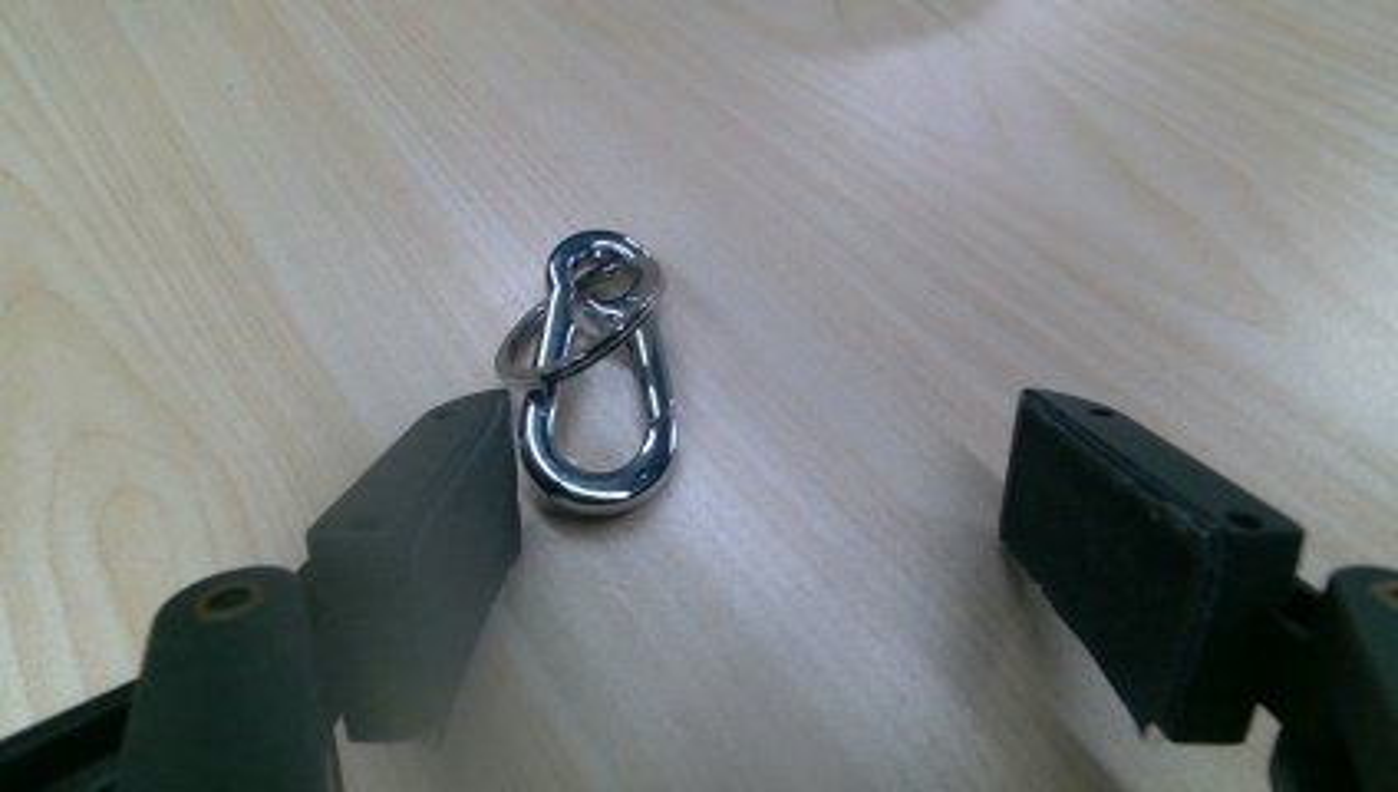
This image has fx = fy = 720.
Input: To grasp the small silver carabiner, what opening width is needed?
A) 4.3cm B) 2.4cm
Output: B)
